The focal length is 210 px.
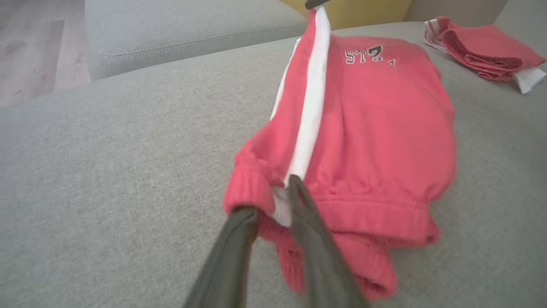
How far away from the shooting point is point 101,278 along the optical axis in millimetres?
112

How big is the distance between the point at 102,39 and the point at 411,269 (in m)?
0.607

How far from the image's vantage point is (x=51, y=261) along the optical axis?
4.53 inches

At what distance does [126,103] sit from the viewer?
0.700 feet

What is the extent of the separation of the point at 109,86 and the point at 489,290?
39.4cm

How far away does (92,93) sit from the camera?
23.1 centimetres

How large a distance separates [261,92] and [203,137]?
0.086 meters

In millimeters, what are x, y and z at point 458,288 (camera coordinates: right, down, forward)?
(115, 77, 123)

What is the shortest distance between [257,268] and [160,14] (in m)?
0.567

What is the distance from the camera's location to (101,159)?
6.39 inches

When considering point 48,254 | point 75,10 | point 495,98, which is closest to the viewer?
point 48,254

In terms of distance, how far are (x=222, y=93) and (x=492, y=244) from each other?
0.862 feet

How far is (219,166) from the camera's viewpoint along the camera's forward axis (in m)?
0.161

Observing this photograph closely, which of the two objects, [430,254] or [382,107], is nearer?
[430,254]

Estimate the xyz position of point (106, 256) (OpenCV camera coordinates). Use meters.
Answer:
(-0.098, 0.055, 0.118)

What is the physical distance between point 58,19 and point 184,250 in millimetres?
2372

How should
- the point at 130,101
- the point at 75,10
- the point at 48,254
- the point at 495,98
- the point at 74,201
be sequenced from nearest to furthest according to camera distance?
the point at 48,254
the point at 74,201
the point at 130,101
the point at 495,98
the point at 75,10

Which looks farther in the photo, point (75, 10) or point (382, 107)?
point (75, 10)

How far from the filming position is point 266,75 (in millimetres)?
253

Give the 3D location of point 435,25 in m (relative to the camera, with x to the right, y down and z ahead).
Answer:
(0.264, -0.225, 0.326)

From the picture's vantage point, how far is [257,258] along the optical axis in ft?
0.402

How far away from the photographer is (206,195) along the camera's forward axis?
145mm

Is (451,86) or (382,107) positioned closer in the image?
(382,107)
